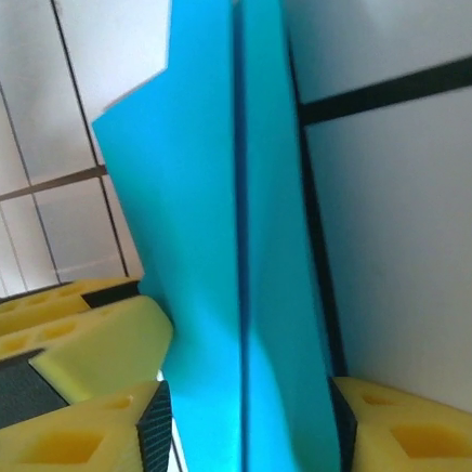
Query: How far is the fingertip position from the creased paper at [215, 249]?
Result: 0.035 meters
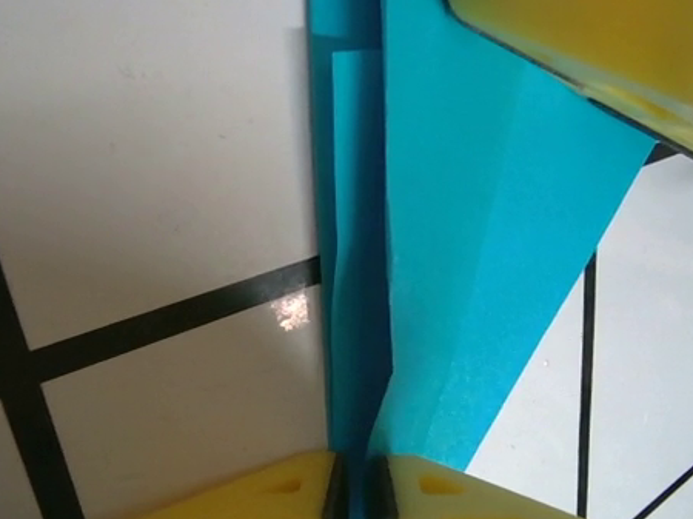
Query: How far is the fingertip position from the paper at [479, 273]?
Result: 0.037 meters
